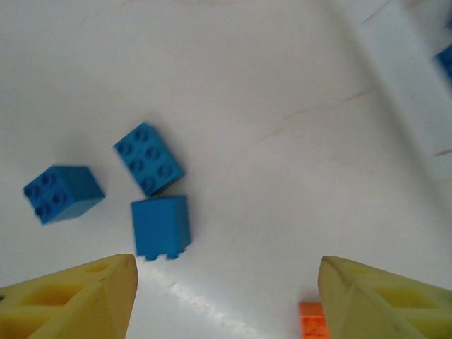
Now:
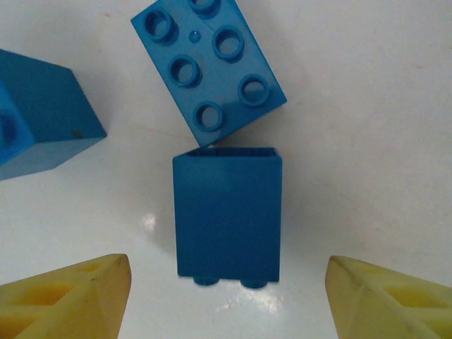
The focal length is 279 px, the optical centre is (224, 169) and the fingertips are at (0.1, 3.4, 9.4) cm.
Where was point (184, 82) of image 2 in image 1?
[135, 170]
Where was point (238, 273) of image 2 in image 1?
[165, 250]
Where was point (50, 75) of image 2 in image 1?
[79, 171]
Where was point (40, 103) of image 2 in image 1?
[76, 184]
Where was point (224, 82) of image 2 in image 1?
[151, 168]
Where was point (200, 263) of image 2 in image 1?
[147, 247]
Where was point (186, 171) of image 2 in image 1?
[137, 207]
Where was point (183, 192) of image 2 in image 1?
[137, 216]
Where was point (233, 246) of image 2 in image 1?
[161, 238]
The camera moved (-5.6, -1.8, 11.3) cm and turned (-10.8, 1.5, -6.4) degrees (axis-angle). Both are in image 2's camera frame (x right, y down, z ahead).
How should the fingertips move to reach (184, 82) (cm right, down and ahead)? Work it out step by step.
Same point in image 1: (135, 170)
Lens distortion: small
Without the rotation = (135, 170) rotated by (10.8, -1.5, 6.4) degrees = (128, 106)
Shift in x = 128 − 184 = -56 px
Pixels from centre = 128 − 224 = -96 px
Depth = (focal length × move right − pixels from centre × move ahead) / shift = (279 × (-5.6) − (-96) × 11.3) / (-56) = (-1562.4 − (-1084.8)) / (-56) = -477.6 / (-56) = 8.5 cm
Right of the camera = (x − centre x) × depth / focal length = (184 − 224) × 8.5 / 279 = -1.2 cm
Down from the camera = (y − centre y) × depth / focal length = (82 − 169) × 8.5 / 279 = -2.7 cm
Offset = (right, down, depth) − fingertips = (-1.2, -2.7, 8.5) − (0.1, 3.4, 9.4) = (-1.3, -6.1, -0.9) cm
Between the fingers? no
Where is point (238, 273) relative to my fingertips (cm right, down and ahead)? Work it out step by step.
Same point in image 1: (165, 250)
Lens distortion: small
Without the rotation = (165, 250) rotated by (10.8, -1.5, 6.4) degrees = (154, 189)
Shift in x = 154 − 238 = -84 px
Pixels from centre = 154 − 224 = -70 px
Depth = (focal length × move right − pixels from centre × move ahead) / shift = (279 × (-5.6) − (-70) × 11.3) / (-84) = (-1562.4 − (-791)) / (-84) = -771.4 / (-84) = 9.2 cm
Right of the camera = (x − centre x) × depth / focal length = (238 − 224) × 9.2 / 279 = 0.5 cm
Down from the camera = (y − centre y) × depth / focal length = (273 − 169) × 9.2 / 279 = 3.4 cm
Offset = (right, down, depth) − fingertips = (0.5, 3.4, 9.2) − (0.1, 3.4, 9.4) = (0.4, 0.0, -0.2) cm
Between the fingers? yes
